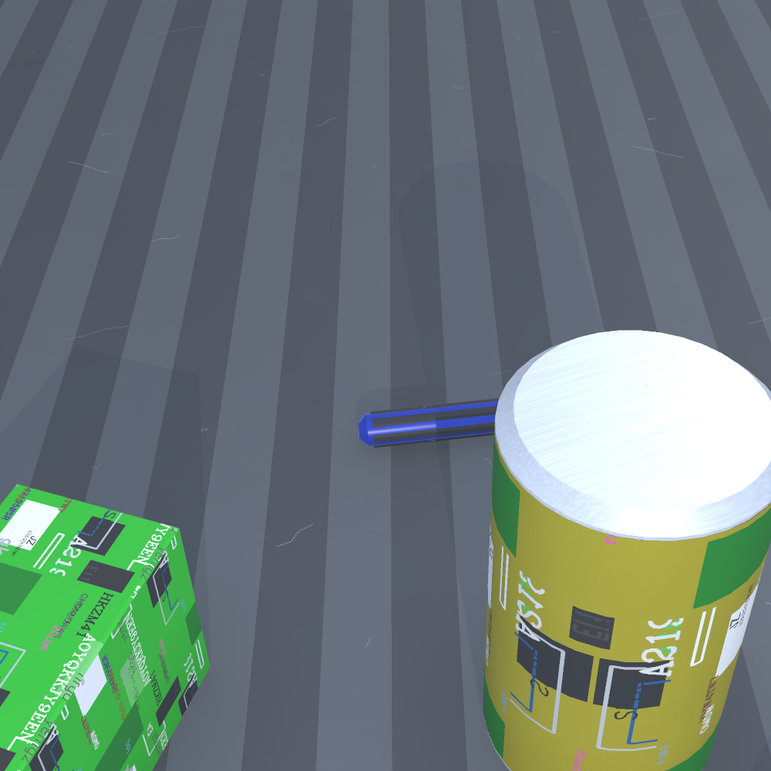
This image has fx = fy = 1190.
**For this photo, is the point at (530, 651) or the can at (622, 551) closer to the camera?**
the can at (622, 551)

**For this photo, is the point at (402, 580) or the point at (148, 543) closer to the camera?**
the point at (148, 543)

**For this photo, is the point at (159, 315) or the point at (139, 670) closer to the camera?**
the point at (139, 670)

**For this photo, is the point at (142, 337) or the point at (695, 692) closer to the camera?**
the point at (695, 692)

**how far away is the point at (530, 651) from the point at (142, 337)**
25.1 centimetres

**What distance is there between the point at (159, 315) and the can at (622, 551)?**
29.1 centimetres

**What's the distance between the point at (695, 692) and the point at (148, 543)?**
14.4 centimetres

